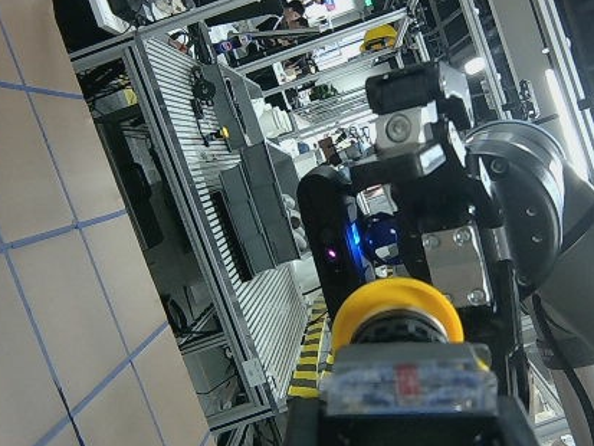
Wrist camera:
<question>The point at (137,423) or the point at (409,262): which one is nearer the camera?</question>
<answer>The point at (409,262)</answer>
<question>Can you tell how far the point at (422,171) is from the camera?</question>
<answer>244 mm</answer>
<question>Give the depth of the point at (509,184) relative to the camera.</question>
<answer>293 mm</answer>
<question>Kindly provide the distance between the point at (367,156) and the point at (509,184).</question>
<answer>67 mm</answer>
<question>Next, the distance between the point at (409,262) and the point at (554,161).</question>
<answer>103 mm</answer>
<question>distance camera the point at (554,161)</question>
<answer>323 mm</answer>
